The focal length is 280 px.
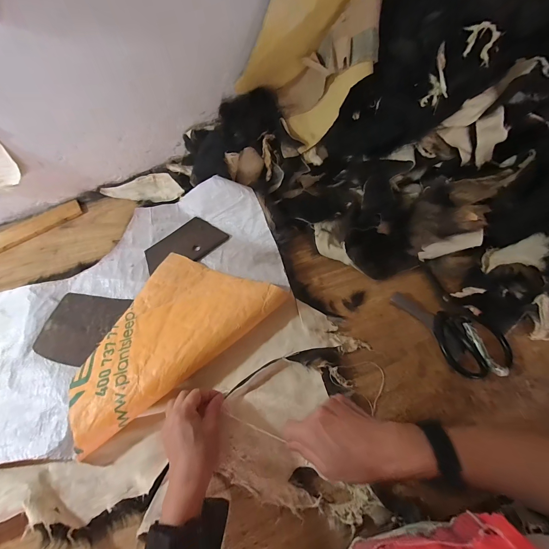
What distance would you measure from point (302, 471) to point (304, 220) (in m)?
0.427

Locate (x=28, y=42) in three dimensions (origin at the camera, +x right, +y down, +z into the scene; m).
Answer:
(-0.375, -0.354, 0.430)

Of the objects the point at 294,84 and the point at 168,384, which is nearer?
the point at 168,384

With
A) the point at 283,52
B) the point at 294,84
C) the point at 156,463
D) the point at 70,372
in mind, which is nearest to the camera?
the point at 156,463

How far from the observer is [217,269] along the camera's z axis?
0.554m

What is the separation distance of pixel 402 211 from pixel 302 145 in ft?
0.794

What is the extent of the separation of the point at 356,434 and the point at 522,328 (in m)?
0.381

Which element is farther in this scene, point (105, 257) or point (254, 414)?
point (105, 257)

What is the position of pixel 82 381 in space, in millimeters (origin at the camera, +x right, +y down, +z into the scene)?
(-305, 169, 447)

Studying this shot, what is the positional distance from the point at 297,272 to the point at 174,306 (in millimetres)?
240

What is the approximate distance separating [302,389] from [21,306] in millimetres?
529

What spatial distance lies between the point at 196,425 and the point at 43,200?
622mm

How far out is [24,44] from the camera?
0.429 m

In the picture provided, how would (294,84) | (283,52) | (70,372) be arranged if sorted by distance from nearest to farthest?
1. (70,372)
2. (283,52)
3. (294,84)

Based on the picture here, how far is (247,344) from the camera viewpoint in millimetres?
480

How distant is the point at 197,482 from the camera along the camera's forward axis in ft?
1.090

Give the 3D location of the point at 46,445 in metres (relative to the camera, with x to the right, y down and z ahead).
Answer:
(-0.334, 0.251, 0.413)

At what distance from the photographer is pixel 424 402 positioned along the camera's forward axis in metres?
0.432

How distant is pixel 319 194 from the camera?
1.980ft

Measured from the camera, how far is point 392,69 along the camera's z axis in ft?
1.522

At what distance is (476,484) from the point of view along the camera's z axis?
28.9 cm

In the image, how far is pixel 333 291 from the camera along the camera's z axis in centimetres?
53.5

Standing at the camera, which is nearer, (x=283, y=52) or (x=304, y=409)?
(x=304, y=409)
